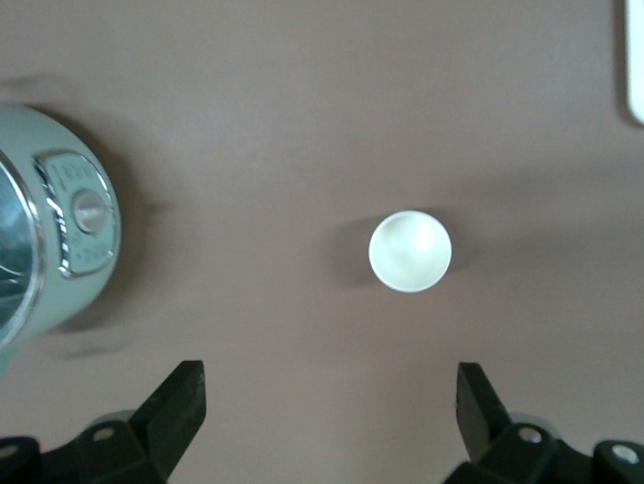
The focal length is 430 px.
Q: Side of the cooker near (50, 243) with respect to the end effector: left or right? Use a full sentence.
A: With the gripper as reference, the cooker near (50, 243) sits to the left.
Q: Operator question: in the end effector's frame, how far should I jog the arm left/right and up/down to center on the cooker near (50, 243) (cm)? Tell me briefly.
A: Go 25.5 centimeters to the left and 2.7 centimeters up.
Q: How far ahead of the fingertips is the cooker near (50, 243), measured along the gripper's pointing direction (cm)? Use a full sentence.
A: For the fingertips to be even with the cooker near (50, 243), the arm must advance 20.5 centimeters.
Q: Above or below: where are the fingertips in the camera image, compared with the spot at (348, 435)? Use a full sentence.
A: In the camera image, the fingertips are above the spot at (348, 435).
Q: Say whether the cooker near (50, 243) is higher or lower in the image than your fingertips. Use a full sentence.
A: In the image, the cooker near (50, 243) appears higher than the fingertips.
